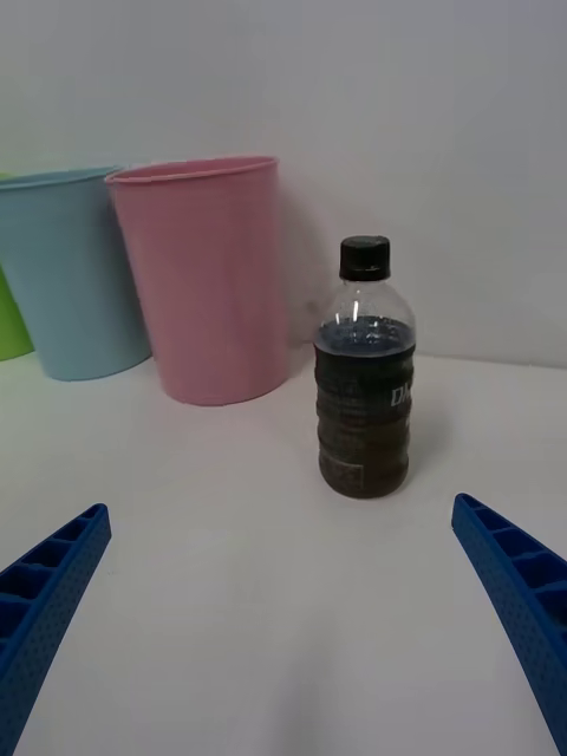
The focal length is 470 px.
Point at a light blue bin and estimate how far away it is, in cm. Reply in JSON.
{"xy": [69, 272], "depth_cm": 49.2}
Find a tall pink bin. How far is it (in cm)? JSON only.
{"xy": [203, 279], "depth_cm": 41.2}
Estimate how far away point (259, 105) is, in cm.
47.8
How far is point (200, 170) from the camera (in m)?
0.502
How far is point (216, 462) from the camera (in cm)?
39.6
